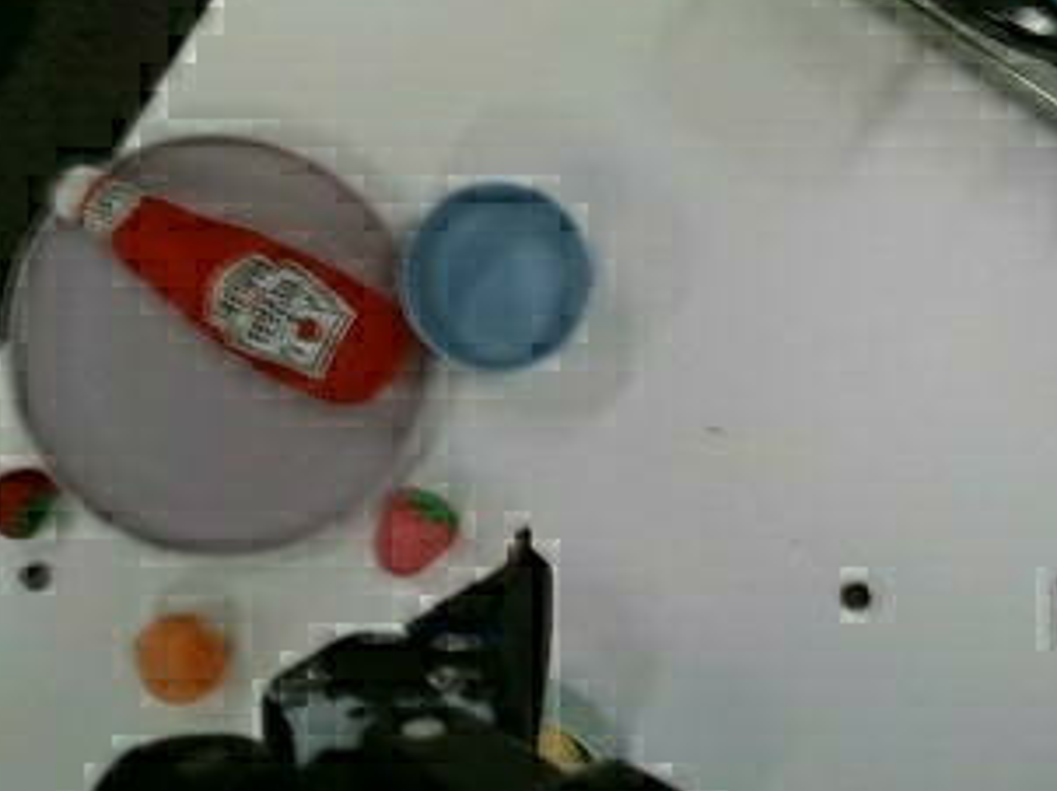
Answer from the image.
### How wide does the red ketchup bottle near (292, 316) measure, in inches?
about 2.3 in

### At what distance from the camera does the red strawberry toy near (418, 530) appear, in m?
about 0.602 m

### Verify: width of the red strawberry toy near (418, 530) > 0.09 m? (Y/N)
N

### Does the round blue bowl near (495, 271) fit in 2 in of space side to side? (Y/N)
N

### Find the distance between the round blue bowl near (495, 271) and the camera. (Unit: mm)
about 617 mm

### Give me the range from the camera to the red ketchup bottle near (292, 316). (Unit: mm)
about 577 mm

